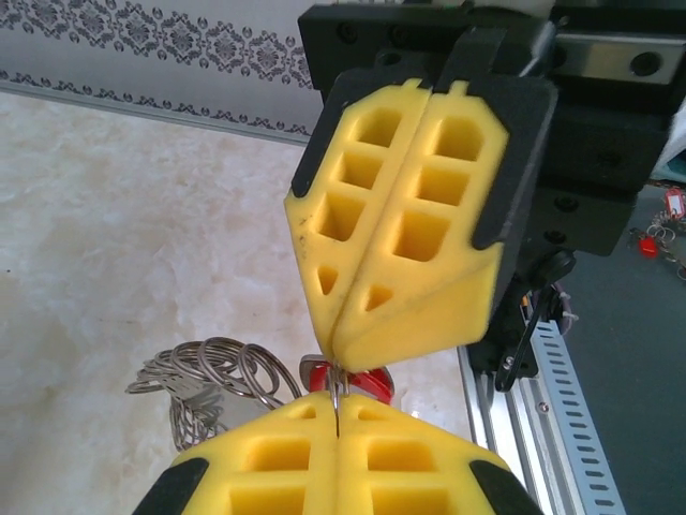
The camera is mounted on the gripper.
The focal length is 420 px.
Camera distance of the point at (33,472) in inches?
11.7 inches.
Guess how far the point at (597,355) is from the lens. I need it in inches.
Its depth is about 18.4 inches.
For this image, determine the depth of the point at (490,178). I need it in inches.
3.4 inches or so.
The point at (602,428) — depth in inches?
16.2 inches from the camera.
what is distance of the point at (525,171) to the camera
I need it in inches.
The point at (525,171) sits about 3.3 inches away.
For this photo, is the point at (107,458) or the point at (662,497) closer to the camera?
The point at (107,458) is closer.
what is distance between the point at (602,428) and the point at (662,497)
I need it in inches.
It comes to 2.7 inches.
